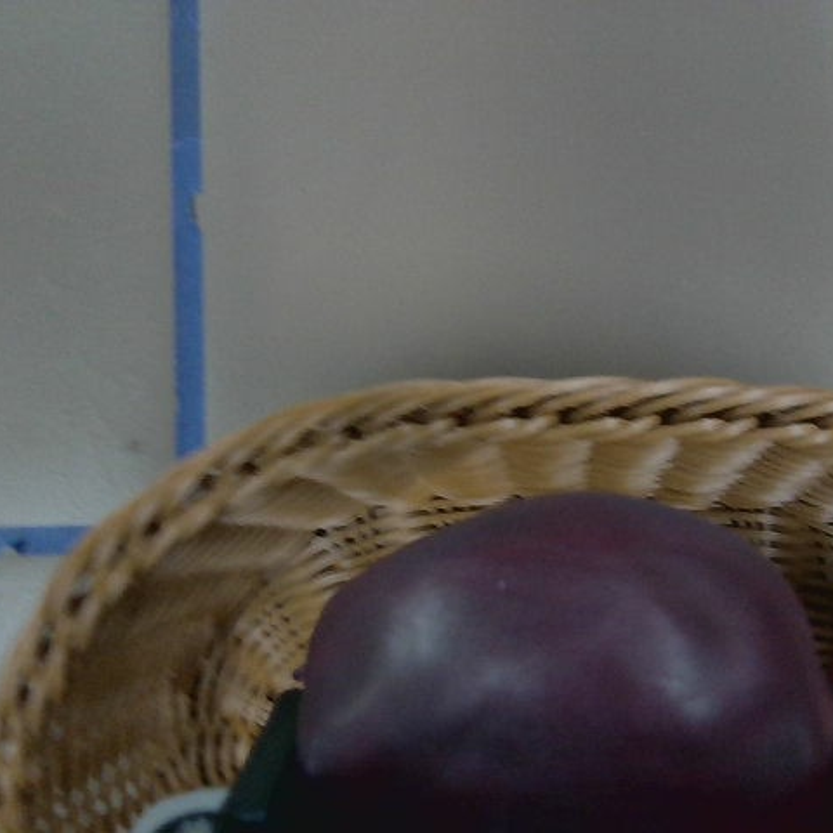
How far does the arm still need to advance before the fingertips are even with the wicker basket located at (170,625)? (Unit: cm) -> 7.2
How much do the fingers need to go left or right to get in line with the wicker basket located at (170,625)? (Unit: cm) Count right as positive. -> -10.6
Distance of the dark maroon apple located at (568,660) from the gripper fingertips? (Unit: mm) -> 11
